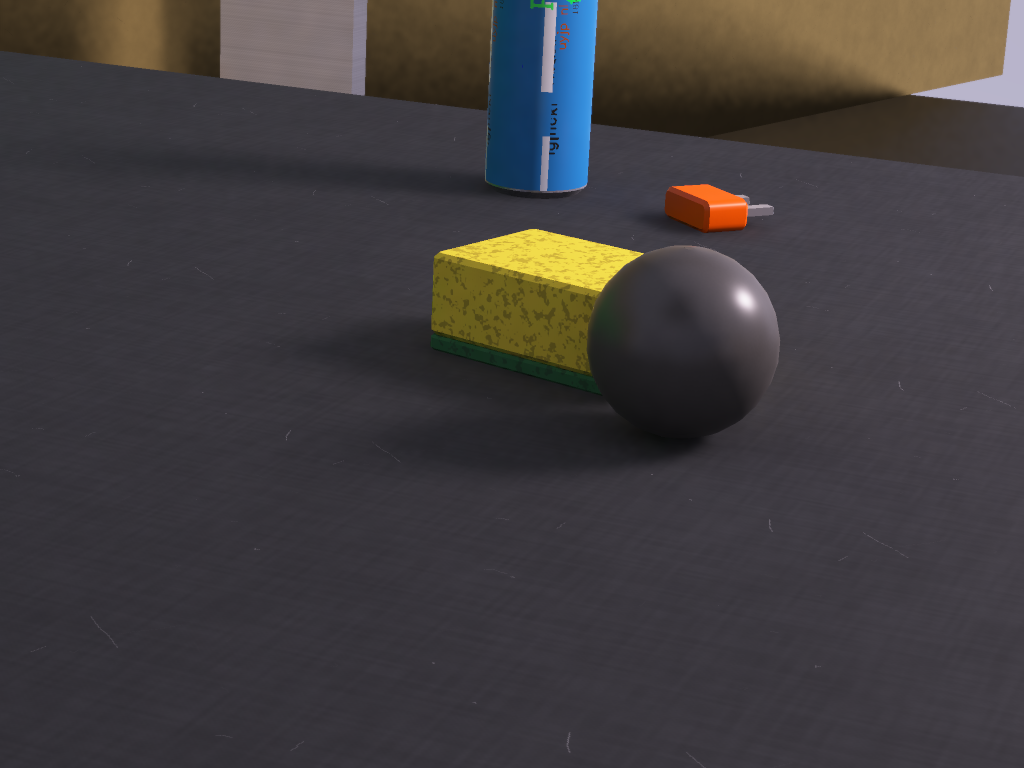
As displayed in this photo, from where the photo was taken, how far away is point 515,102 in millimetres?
1121

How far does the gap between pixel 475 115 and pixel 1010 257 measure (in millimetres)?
401

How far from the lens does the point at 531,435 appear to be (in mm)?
774

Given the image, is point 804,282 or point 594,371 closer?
point 594,371

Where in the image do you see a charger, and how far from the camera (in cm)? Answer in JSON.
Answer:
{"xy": [711, 208], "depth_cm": 107.3}

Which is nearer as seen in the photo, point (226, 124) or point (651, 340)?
point (651, 340)

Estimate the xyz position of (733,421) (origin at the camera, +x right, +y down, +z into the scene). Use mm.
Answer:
(76, 13, 764)

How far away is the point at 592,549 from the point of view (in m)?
0.673

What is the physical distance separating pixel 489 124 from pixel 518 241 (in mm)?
270

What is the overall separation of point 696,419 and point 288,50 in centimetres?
290.7

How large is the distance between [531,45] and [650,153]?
0.565 feet

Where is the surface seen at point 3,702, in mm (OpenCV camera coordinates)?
(-126, 79, 555)

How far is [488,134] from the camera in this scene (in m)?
1.142

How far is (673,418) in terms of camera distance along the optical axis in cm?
75.2

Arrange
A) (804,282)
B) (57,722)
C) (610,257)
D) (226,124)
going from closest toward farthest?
(57,722) → (610,257) → (804,282) → (226,124)

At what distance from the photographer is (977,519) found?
0.714 m

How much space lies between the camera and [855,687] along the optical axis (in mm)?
587

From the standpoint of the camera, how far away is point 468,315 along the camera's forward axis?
852mm
